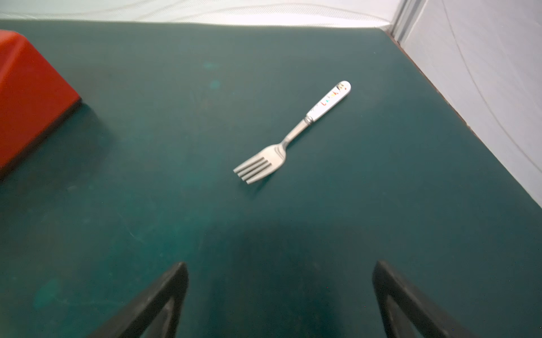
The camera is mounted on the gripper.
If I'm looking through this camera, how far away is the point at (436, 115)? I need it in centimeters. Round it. 23
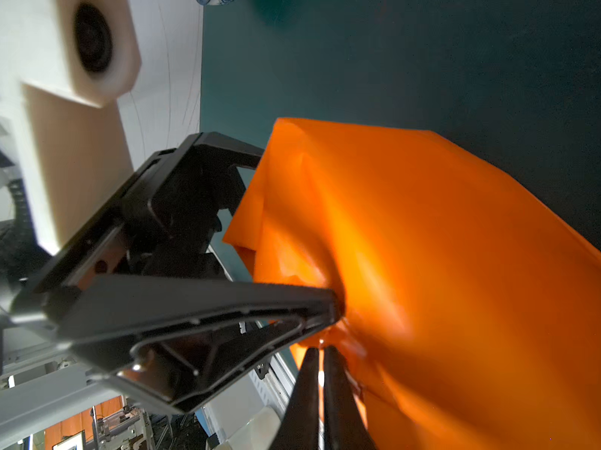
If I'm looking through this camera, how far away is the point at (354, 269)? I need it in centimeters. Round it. 9
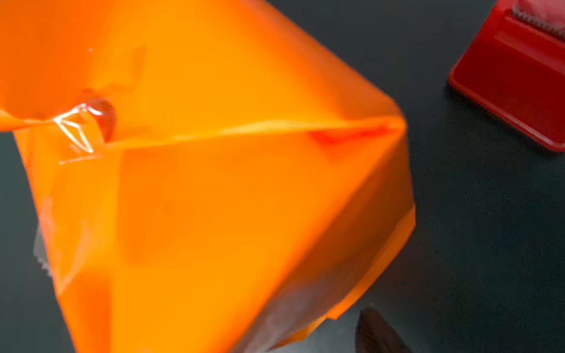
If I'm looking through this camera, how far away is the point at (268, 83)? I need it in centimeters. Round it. 6
